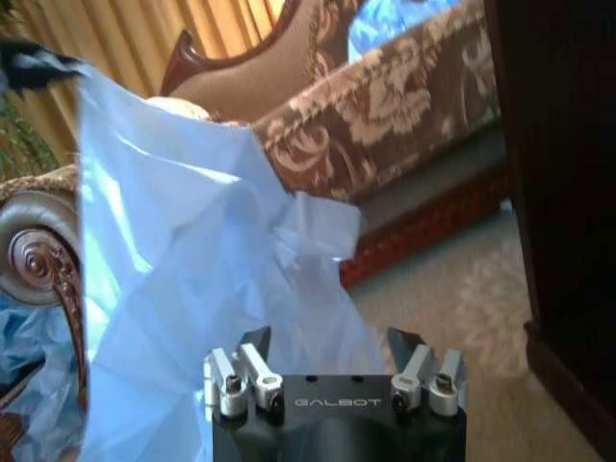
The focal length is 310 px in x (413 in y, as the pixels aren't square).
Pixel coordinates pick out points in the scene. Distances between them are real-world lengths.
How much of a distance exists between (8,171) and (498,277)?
2.660 meters

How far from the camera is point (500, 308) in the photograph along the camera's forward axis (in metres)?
0.671

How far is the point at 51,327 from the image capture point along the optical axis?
1147mm

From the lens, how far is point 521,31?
1.175ft

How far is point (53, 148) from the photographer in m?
2.177

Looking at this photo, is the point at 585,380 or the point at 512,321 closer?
the point at 585,380

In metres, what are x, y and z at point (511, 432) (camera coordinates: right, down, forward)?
(0.318, 0.233, 0.492)

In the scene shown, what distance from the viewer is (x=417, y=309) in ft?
2.605

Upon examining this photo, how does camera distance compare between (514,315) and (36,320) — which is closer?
(514,315)

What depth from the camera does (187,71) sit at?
5.116 ft

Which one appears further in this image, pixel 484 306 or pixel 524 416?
pixel 484 306

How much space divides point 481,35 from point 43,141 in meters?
2.616

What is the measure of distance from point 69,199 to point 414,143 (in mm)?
867

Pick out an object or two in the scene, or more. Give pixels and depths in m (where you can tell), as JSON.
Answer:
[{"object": "sofa", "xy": [404, 124], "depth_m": 0.692}, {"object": "dark cabinet", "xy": [557, 192]}, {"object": "garbage bag", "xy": [192, 290]}]

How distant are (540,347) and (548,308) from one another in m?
0.055

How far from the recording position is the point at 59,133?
218.2 centimetres

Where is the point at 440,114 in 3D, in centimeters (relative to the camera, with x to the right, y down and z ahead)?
(28.5, -20.3, 68.6)

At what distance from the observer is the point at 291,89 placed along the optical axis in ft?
4.832
